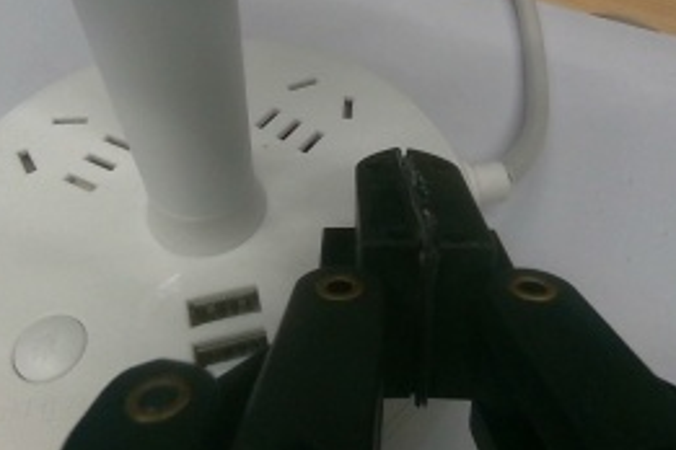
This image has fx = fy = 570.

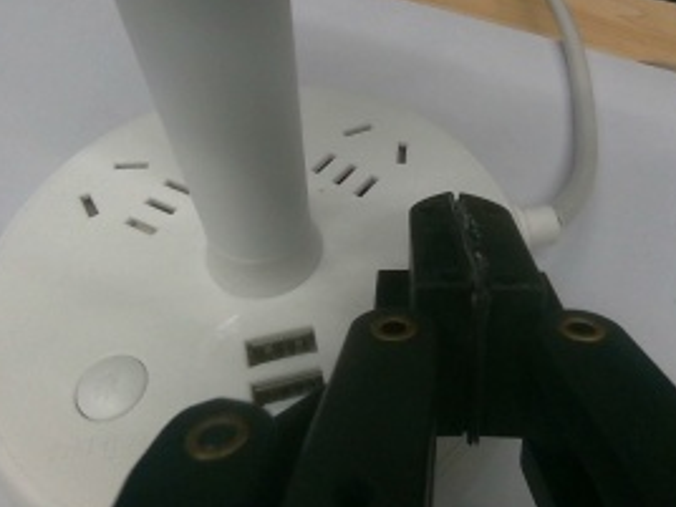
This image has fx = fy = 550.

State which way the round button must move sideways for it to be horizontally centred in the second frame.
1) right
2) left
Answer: 1
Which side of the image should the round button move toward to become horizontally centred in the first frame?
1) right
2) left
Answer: 1
